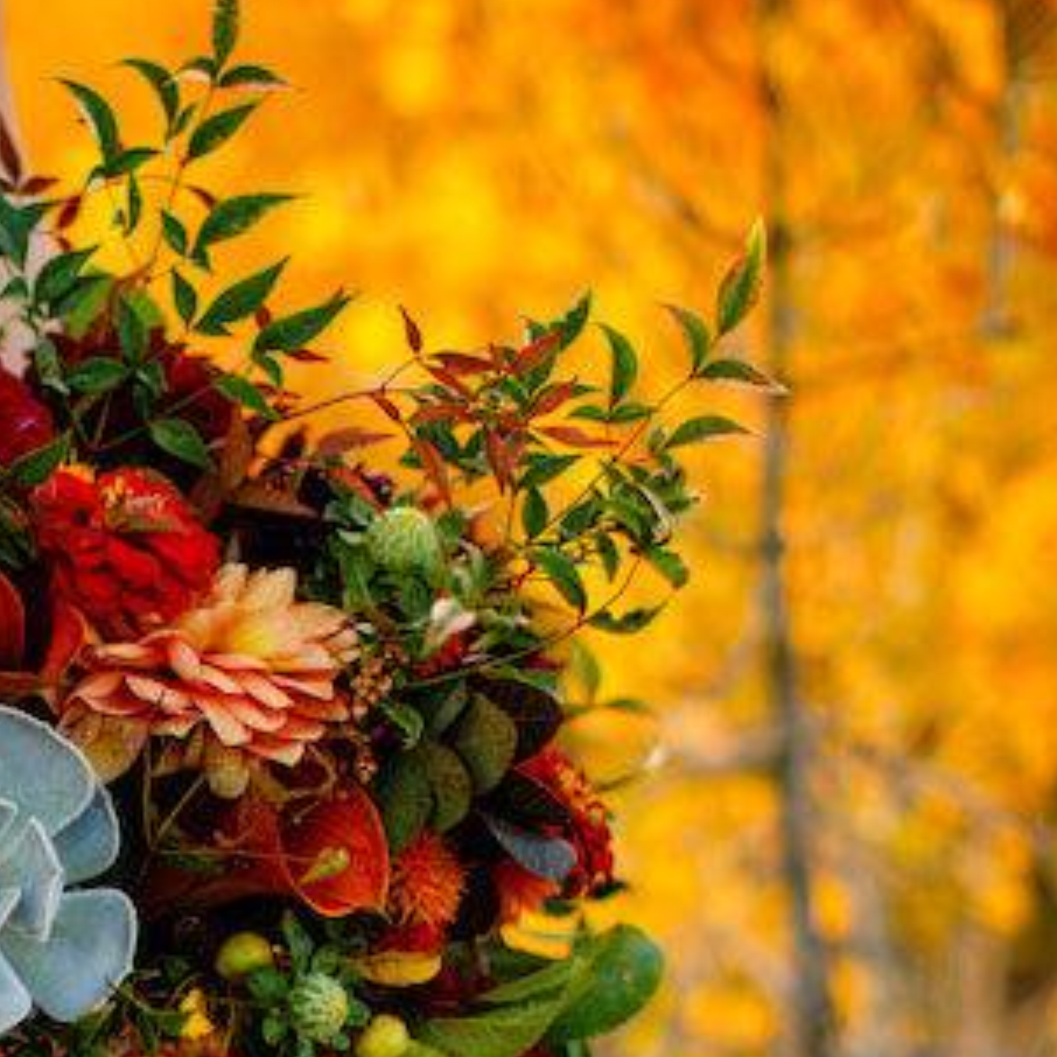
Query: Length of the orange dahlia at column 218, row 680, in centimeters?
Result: 7.7 cm
